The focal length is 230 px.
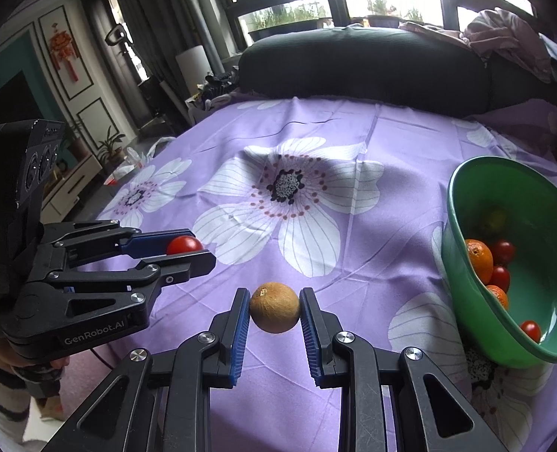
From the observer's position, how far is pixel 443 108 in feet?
1.28

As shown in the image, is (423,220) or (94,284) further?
(423,220)

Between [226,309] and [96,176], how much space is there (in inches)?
86.81

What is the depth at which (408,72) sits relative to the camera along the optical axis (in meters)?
0.39

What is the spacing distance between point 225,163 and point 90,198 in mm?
2013

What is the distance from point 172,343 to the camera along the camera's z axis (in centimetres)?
15.6

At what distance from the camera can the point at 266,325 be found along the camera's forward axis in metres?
0.10

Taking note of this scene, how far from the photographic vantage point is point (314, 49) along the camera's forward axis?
1.611 ft

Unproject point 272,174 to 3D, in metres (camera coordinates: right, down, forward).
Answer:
(-0.008, -0.070, 0.305)

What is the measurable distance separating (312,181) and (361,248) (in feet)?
0.36

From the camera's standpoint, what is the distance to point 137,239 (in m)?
0.14

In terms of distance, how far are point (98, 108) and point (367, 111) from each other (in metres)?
2.44

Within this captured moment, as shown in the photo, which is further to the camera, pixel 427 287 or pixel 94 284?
pixel 427 287

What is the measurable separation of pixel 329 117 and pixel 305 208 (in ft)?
0.87

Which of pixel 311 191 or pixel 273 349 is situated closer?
pixel 273 349

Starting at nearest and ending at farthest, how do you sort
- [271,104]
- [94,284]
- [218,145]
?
[94,284] → [218,145] → [271,104]

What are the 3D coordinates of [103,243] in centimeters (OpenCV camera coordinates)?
(-12.4, 1.1, 12.8)

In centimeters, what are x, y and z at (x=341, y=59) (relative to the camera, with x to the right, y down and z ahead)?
(16.6, -43.8, 46.8)

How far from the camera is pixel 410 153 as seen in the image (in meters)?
0.29

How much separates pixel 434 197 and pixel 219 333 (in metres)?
0.22

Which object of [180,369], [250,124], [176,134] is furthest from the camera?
[176,134]

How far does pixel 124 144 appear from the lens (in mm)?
1901

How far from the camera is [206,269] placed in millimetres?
150
